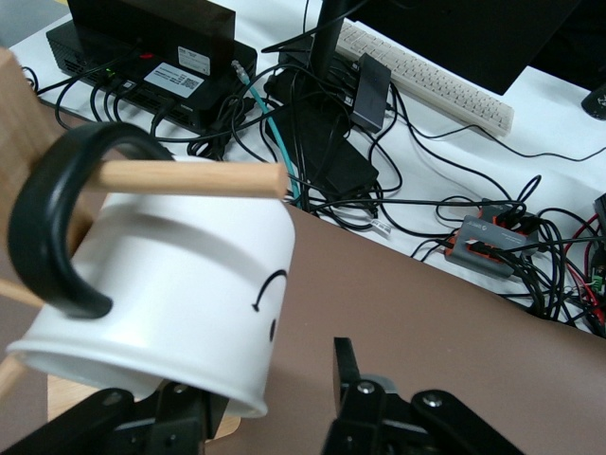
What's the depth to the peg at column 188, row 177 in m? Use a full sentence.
The range from the camera to the peg at column 188, row 177 is 0.101 m.
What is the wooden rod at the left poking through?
The mug's black handle
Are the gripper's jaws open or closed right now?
The gripper is open, with a gap between its two jaws.
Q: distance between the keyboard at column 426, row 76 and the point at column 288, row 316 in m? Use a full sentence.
The distance separating the keyboard at column 426, row 76 and the point at column 288, row 316 is roughly 0.575 m.
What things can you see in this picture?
There is a white mug with a black handle, a wooden rack with rods, a white keyboard, black and grey electronic boxes, lots of tangled cables, a monitor and a black gripper.
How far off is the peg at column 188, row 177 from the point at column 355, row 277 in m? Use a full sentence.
The segment joining the point at column 355, row 277 and the peg at column 188, row 177 has a length of 0.392 m.
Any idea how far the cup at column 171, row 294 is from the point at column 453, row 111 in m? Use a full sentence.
The real-world distance between the cup at column 171, row 294 and the point at column 453, row 111 is approximately 0.728 m.
